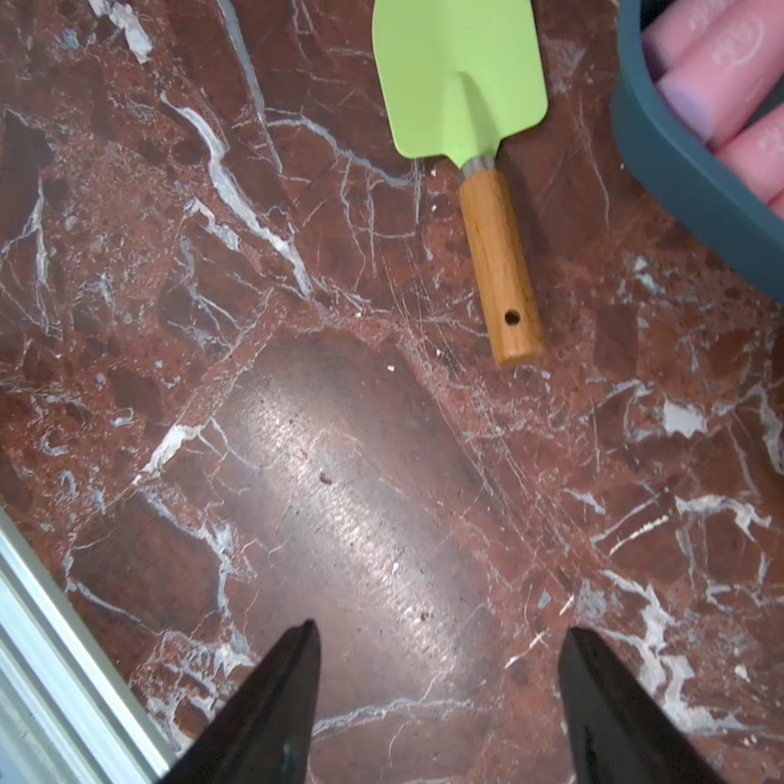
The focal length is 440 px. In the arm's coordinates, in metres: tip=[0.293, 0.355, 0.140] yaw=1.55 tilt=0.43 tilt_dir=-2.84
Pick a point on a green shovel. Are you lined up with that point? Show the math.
Green shovel: pixel (453, 50)
Where the gripper would land: (477, 486)
Offset right in the picture ~ -0.013 m
Offset up in the picture ~ 0.196 m
Picture right, in the arm's axes = (cos(yaw), sin(yaw)) = (cos(1.55), sin(1.55)) = (0.021, 1.000)
Picture up, in the arm's axes = (-sin(yaw), cos(yaw)) = (-1.000, 0.021)
Move = offset right * picture right + offset up * picture up = -0.013 * (0.021, 1.000) + 0.196 * (-1.000, 0.021) = (-0.196, -0.009) m
Goal = tip + move = (0.293, 0.355) + (-0.196, -0.009) = (0.097, 0.346) m
Distance to move = sqrt((-0.196)**2 + (-0.009)**2) = 0.196 m
Lined up (within 0.02 m)? 0.196 >= 0.02, so no
